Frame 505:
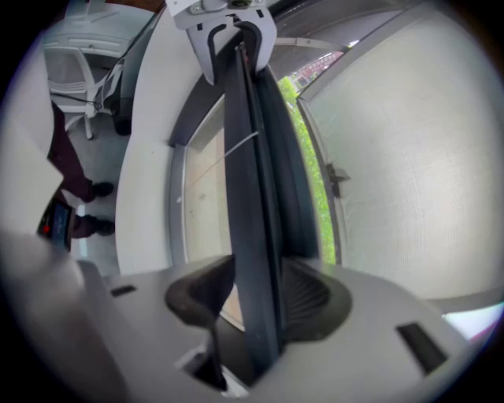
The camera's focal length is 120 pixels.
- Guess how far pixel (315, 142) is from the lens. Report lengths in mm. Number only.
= 366
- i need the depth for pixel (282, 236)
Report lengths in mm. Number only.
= 115
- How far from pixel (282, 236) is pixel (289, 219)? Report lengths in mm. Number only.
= 18
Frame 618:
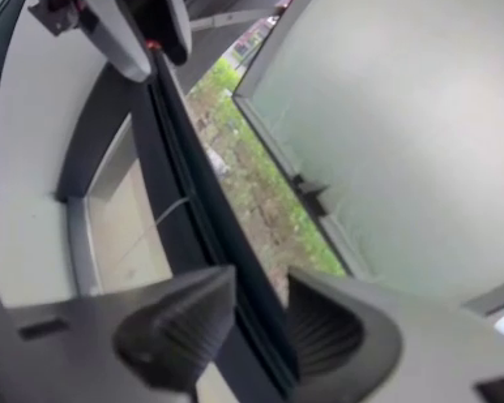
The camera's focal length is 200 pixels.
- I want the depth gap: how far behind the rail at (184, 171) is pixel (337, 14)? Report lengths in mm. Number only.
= 110
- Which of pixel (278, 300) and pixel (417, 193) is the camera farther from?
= pixel (417, 193)
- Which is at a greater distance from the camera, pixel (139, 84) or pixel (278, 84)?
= pixel (278, 84)
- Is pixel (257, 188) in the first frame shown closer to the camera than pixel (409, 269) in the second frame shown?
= Yes
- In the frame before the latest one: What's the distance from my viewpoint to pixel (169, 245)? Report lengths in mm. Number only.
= 563
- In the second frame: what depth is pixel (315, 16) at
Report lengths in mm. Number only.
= 354
